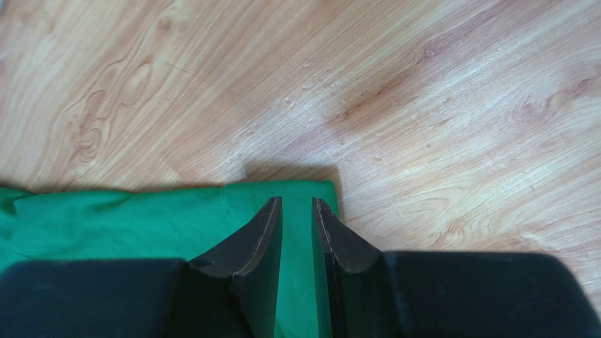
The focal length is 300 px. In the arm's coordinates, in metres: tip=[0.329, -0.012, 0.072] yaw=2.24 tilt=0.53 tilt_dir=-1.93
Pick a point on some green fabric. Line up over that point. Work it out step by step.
Green fabric: at (78, 224)
Where the gripper would land: (322, 158)
Offset right in the image ≈ -0.242 m
Offset up in the image ≈ -0.094 m
Image right, in the arm's axes = (cos(yaw), sin(yaw)) = (cos(2.24), sin(2.24)) = (-0.620, 0.784)
Image up, in the arm's axes = (-sin(yaw), cos(yaw)) = (-0.784, -0.620)
Move = offset right × image right + offset up × image up = -0.242 × (-0.620, 0.784) + (-0.094) × (-0.784, -0.620) = (0.224, -0.131) m
Goal = tip + move = (0.329, -0.012) + (0.224, -0.131) = (0.553, -0.143) m
Length of the move = √(0.224² + (-0.131)²) = 0.259 m
Lined up before the move (within 0.02 m)? 0.259 ≥ 0.02, so no
